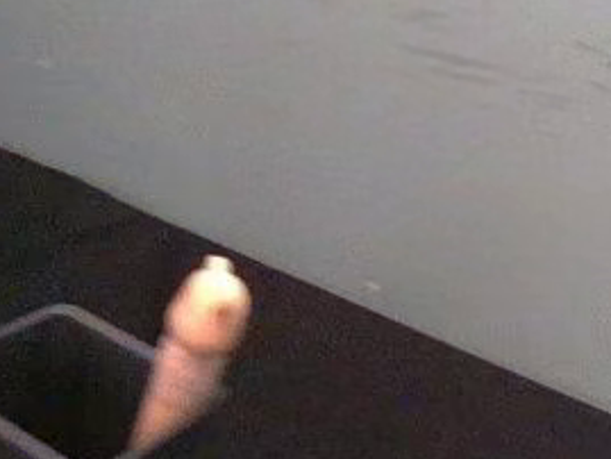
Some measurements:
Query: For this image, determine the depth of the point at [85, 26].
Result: 61.7 centimetres
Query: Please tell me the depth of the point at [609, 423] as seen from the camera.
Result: 45.8 centimetres
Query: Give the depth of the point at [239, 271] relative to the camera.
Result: 56.1 centimetres
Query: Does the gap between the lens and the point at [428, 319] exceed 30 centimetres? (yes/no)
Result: yes
